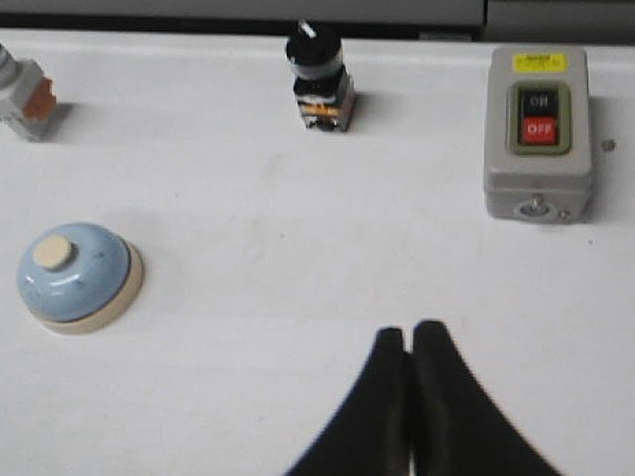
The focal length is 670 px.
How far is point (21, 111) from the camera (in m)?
0.439
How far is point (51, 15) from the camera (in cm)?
53.8
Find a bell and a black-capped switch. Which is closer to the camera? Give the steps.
Bell: pixel (80, 277), depth ≈ 36.5 cm
Black-capped switch: pixel (318, 76), depth ≈ 41.1 cm
Comparison: 36.5 < 41.1
Closer: bell
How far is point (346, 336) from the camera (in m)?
0.372
